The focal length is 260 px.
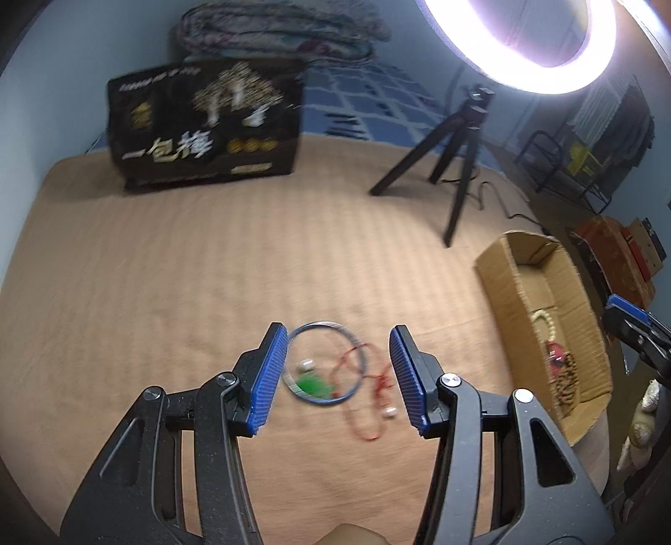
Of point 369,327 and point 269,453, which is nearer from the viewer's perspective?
point 269,453

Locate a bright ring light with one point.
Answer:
[520, 46]

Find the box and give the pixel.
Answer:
(541, 336)

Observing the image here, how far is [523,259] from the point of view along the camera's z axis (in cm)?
31.1

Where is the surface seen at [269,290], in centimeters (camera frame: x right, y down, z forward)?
(-6.0, 2.4, 22.6)

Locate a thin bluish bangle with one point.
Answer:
[326,363]

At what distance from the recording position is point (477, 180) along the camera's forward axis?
1.438 ft

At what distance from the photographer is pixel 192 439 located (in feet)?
0.457

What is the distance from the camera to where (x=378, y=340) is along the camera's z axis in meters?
0.221

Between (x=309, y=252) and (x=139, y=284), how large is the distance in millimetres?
177

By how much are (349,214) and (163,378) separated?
261 millimetres

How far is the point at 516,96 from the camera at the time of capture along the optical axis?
1.225 meters

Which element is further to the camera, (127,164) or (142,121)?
(127,164)

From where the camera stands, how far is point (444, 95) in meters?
1.304

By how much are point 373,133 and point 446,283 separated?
13.59 inches

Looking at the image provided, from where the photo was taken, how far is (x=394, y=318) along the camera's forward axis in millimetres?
237

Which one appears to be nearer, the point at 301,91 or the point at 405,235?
the point at 301,91

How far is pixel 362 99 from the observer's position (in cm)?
59.1

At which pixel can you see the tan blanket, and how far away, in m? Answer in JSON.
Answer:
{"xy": [168, 273], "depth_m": 0.210}

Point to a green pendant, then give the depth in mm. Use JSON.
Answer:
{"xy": [313, 384], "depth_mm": 188}

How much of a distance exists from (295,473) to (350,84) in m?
0.871

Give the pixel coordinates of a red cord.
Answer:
[369,390]

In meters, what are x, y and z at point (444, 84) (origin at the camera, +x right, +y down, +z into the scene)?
(0.681, -1.136, 1.228)
